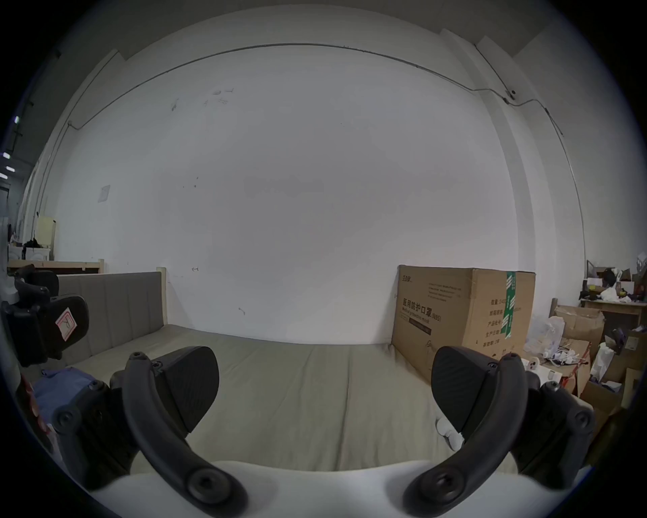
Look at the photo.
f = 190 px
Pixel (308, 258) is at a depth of 1.08 meters.
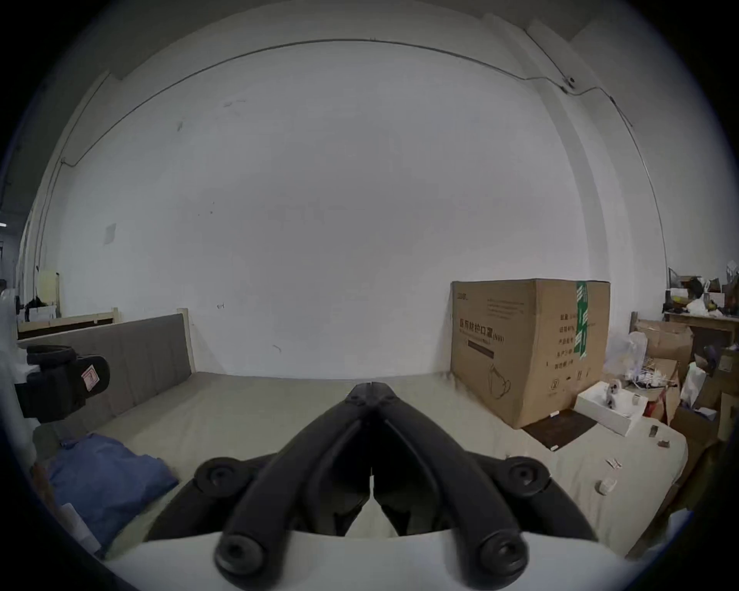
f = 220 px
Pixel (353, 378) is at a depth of 1.09 meters.
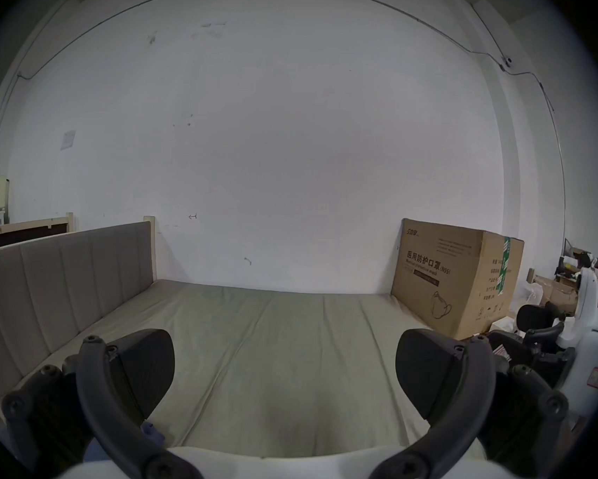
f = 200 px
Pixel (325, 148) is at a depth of 1.04 meters.
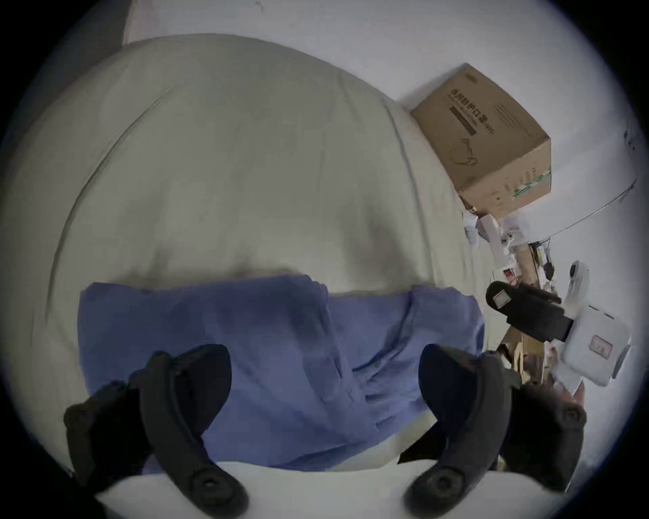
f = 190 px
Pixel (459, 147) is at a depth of 0.59 meters.
